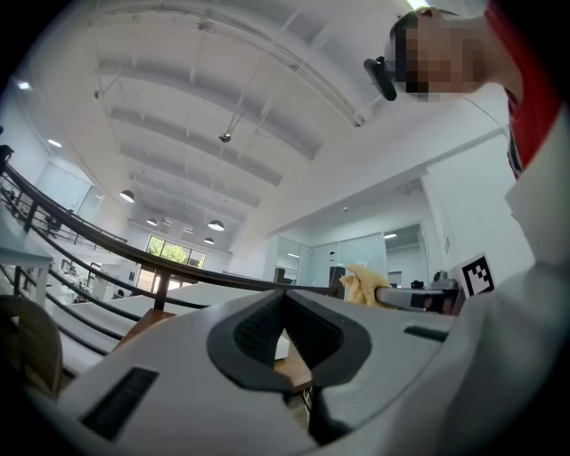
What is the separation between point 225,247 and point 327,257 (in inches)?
198.57

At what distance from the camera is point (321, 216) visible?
2529mm

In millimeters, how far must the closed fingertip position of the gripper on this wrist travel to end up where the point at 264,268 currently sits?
3840

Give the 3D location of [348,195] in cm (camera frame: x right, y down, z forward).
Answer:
(96.4, -44.7, 183.6)

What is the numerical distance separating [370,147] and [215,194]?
16.046 feet

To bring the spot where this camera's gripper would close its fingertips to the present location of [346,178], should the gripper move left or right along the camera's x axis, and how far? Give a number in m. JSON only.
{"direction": "right", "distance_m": 0.989}

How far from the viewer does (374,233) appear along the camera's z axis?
125.96 inches

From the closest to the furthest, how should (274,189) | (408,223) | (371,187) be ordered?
(371,187)
(408,223)
(274,189)

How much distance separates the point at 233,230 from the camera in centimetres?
685.4

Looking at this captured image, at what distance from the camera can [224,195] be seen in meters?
4.587

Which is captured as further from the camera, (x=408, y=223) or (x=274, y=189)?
(x=274, y=189)

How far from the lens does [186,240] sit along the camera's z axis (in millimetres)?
5703

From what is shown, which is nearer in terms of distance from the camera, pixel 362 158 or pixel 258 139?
pixel 362 158

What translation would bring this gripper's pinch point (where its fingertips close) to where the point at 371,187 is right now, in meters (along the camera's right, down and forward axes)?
(1.184, -0.570, 1.471)

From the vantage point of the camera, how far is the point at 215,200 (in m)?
5.054

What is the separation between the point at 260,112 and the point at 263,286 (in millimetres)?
2988

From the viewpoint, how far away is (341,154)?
217.8cm

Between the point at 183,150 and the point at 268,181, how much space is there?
267.2cm

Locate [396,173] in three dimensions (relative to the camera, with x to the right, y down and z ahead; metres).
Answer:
(1.376, -0.638, 1.282)

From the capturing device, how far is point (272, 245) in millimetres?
4079

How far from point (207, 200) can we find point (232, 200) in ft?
3.768

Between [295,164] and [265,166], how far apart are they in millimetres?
853

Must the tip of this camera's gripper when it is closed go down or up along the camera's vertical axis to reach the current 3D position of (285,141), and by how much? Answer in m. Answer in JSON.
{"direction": "up", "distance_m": 1.842}

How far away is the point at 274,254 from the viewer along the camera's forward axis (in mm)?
4040

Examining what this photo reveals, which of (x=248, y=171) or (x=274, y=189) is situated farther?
(x=274, y=189)

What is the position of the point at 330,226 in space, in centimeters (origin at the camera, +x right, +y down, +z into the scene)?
(161.8, 2.4, 439.4)

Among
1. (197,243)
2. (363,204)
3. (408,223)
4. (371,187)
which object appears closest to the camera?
(371,187)
